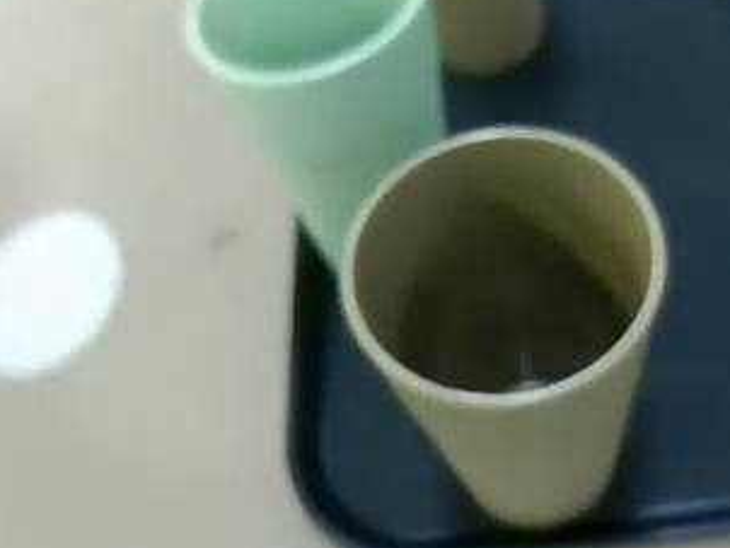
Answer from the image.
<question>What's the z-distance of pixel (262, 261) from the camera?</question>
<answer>Approximately 44.6 cm.</answer>
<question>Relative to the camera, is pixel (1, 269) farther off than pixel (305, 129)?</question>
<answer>Yes.</answer>
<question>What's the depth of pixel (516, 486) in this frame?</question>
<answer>Approximately 28.2 cm.</answer>
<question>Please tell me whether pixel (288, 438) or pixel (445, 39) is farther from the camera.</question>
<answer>Pixel (445, 39).</answer>
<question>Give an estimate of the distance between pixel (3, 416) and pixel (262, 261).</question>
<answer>Approximately 16.1 cm.</answer>
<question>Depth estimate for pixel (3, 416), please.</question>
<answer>Approximately 43.7 cm.</answer>
